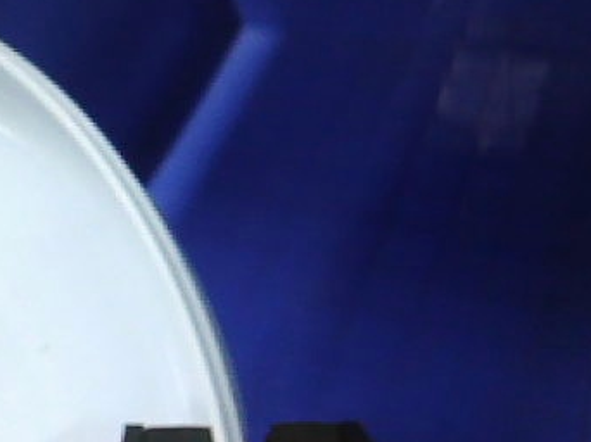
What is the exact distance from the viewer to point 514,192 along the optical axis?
1.655 feet

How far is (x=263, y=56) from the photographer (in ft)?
2.060

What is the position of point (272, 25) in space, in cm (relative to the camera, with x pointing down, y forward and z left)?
(-14.4, 63.8, 1.8)

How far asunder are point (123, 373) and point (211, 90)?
1.626 ft

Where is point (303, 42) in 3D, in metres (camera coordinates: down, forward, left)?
(-0.130, 0.630, -0.005)

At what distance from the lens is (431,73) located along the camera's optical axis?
0.586m

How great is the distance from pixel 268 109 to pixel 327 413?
0.242 m

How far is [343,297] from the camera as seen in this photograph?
18.66 inches

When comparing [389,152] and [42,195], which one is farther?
[389,152]

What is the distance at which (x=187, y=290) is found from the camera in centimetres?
11.7

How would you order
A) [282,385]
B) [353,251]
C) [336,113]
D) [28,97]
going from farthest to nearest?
[336,113] → [353,251] → [282,385] → [28,97]

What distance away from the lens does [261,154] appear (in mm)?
565

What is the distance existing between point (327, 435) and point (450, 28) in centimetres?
50.7

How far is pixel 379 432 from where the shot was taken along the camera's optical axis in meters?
0.417

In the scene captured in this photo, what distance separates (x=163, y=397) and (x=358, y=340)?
0.329 metres

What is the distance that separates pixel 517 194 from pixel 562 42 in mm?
117

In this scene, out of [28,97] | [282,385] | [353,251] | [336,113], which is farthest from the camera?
[336,113]

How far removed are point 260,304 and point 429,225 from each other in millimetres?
108

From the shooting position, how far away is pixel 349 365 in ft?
1.453

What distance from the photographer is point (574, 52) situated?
0.558 meters

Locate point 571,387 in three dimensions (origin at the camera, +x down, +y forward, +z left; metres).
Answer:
(0.080, 0.417, -0.130)

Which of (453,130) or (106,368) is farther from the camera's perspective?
(453,130)
